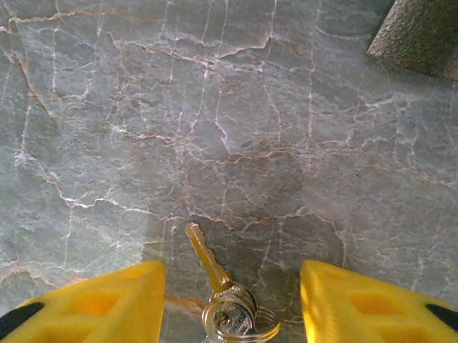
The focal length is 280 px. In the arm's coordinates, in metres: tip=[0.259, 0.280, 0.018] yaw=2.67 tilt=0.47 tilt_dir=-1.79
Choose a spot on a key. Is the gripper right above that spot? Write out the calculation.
Key: pixel (207, 259)
Spot straight below the gripper: (234, 271)
Gap right in the picture ~ -0.009 m
Gap up in the picture ~ 0.004 m
Picture right, in the arm's axes = (cos(yaw), sin(yaw)) = (cos(2.67), sin(2.67)) = (-0.891, 0.454)
Picture up, in the arm's axes = (-sin(yaw), cos(yaw)) = (-0.454, -0.891)
Move = gap right * picture right + gap up * picture up = -0.009 * (-0.891, 0.454) + 0.004 * (-0.454, -0.891) = (0.006, -0.008) m
New position = tip + move = (0.259, 0.280) + (0.006, -0.008) = (0.265, 0.272) m
Distance to move = sqrt(0.006**2 + (-0.008)**2) = 0.010 m
Lined up (within 0.02 m)? 0.010 < 0.02, so yes
